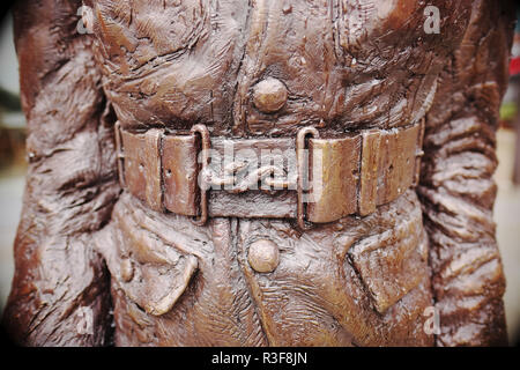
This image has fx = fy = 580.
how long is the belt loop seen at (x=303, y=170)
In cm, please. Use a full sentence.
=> The longest visible dimension of the belt loop seen at (x=303, y=170) is 10.7cm.
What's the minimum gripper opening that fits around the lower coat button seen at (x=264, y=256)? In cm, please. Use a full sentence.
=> The physical width of the lower coat button seen at (x=264, y=256) comes out to 3.6cm.
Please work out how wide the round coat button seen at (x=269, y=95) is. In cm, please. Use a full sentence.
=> To grasp the round coat button seen at (x=269, y=95), the gripper must open about 3.7cm.
